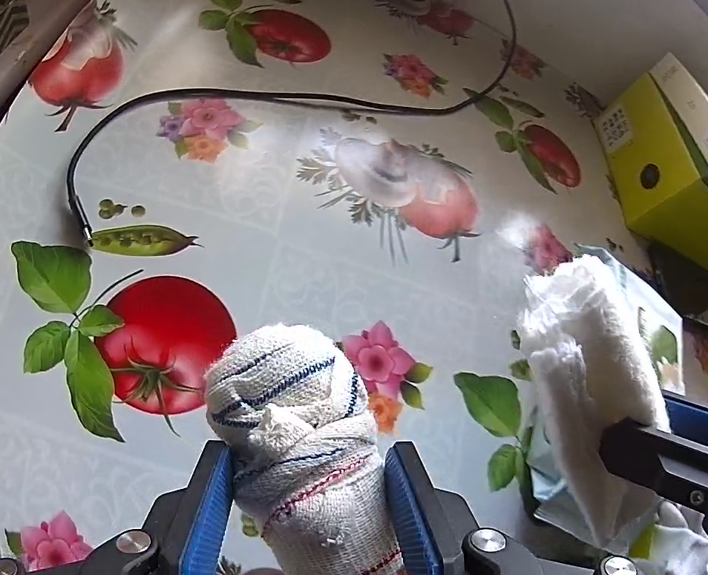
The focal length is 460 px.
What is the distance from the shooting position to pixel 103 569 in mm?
60

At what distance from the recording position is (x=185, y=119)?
0.252 meters

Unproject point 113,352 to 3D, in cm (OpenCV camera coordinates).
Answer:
(-11.1, 2.9, 18.9)

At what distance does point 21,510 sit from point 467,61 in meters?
0.476

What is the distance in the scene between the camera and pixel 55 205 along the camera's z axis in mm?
202

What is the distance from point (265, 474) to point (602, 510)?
11.6 cm

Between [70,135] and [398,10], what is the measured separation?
0.328 m

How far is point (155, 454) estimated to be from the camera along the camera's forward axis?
0.179 metres

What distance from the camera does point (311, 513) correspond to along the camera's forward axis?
101mm

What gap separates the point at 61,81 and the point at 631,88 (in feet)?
1.654

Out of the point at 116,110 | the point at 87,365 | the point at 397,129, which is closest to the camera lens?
the point at 87,365

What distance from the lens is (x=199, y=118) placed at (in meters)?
0.256

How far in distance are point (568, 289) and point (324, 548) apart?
94 mm

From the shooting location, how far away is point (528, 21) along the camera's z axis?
400 millimetres

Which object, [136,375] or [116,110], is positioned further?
[116,110]

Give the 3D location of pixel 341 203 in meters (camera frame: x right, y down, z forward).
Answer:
(-0.007, -0.049, 0.266)

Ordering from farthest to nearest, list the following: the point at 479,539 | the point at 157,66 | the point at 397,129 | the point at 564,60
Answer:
the point at 564,60, the point at 397,129, the point at 157,66, the point at 479,539

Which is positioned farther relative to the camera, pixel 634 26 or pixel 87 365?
pixel 634 26

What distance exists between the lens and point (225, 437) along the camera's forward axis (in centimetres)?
11.3

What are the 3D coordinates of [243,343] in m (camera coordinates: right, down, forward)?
(-0.030, 0.015, 0.122)

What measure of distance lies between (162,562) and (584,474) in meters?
0.124

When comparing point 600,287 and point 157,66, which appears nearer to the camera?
point 600,287

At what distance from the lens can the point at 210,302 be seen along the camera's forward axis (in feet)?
0.706
